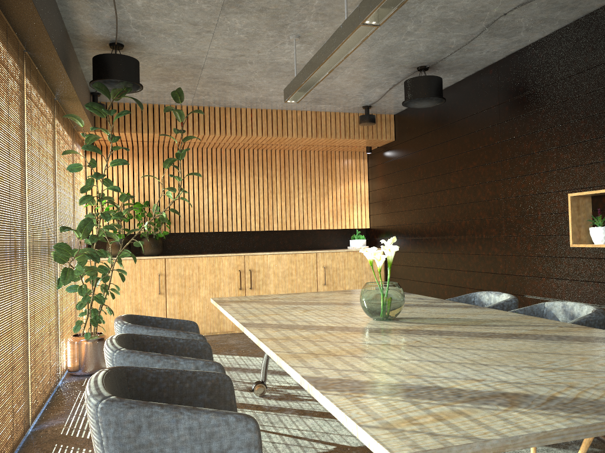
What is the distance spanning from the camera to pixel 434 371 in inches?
82.1

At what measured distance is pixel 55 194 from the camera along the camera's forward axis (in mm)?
5527

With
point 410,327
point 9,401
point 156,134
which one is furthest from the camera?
point 156,134

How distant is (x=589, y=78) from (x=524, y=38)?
904 mm

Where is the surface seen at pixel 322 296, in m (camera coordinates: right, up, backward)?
(0.19, -0.66, -4.87)

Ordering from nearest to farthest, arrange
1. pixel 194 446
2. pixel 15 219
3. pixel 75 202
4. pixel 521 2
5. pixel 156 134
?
pixel 194 446 → pixel 15 219 → pixel 521 2 → pixel 75 202 → pixel 156 134

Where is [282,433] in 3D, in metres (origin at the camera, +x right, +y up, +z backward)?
(-0.15, -1.57, -3.98)

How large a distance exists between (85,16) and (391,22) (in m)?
2.77

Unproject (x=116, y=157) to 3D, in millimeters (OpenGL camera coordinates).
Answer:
(-3022, 1125, -8494)

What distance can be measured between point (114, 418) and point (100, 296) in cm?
434

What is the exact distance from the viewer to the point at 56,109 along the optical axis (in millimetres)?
5714

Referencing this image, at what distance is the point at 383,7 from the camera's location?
3222 mm

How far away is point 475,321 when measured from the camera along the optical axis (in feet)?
10.7

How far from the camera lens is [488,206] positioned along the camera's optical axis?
20.8ft

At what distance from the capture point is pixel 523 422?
150cm

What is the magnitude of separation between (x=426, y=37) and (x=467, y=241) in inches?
106

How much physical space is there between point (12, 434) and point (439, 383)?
3149 millimetres

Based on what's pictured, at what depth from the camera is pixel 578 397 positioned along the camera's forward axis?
1.71 meters

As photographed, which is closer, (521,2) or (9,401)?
(9,401)

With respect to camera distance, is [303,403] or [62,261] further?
[62,261]

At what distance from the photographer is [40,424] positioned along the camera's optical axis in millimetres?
4335

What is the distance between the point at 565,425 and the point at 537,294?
14.7 feet
